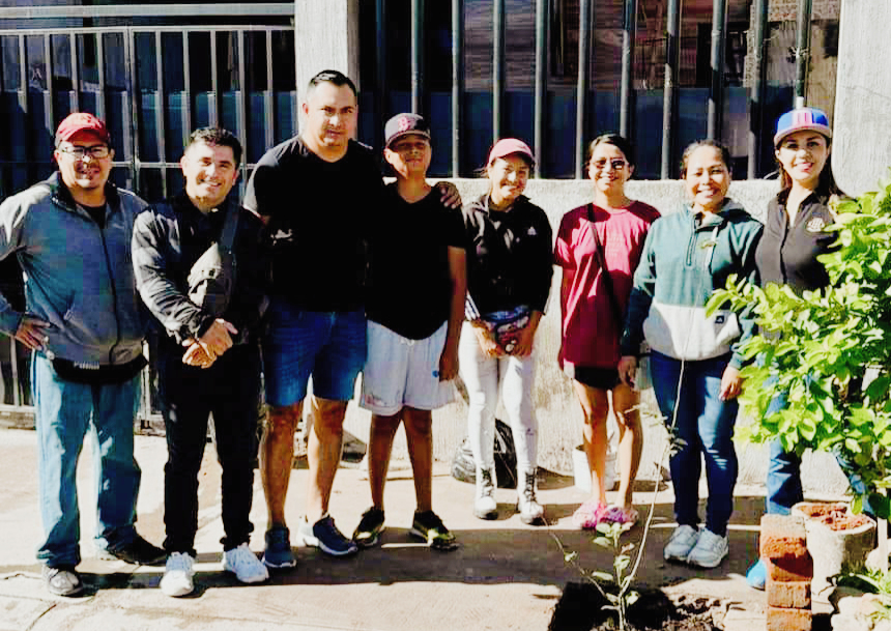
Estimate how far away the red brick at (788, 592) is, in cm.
366.6
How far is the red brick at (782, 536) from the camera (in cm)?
366.6
